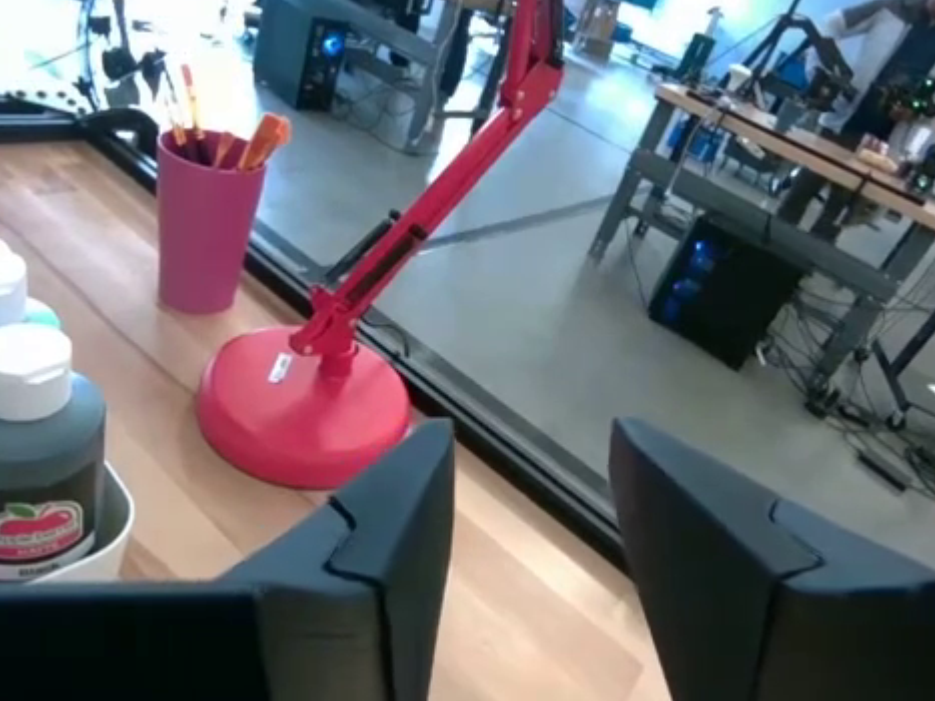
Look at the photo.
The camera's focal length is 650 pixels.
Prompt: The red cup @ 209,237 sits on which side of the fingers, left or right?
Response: left

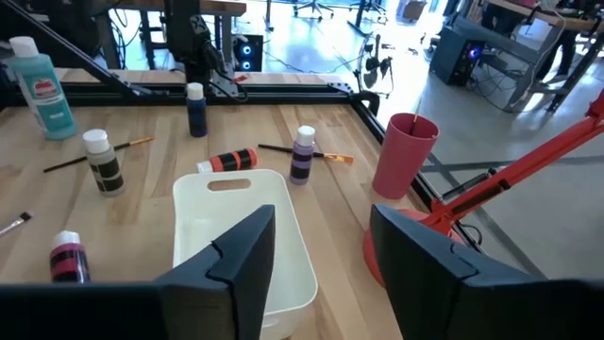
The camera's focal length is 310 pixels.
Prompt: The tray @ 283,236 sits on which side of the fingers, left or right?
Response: left

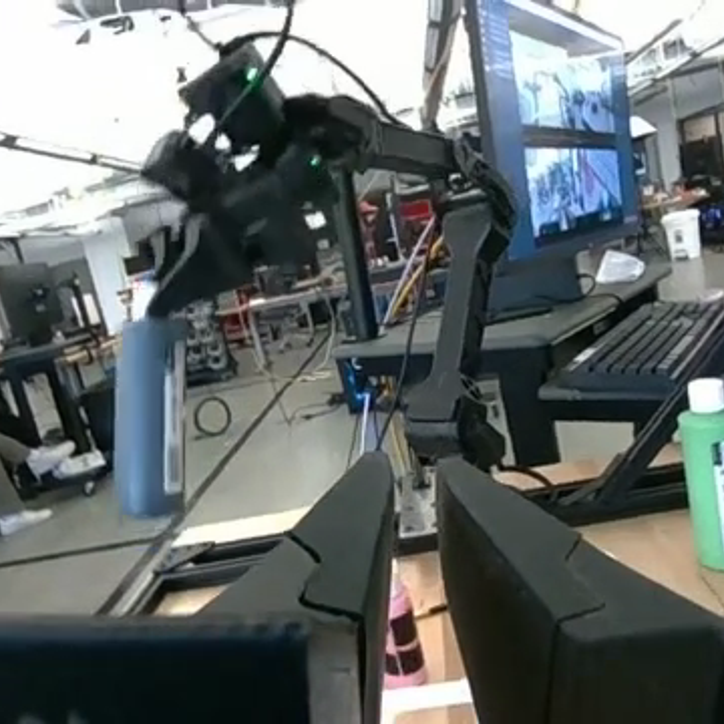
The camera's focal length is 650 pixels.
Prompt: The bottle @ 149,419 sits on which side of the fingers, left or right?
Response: left

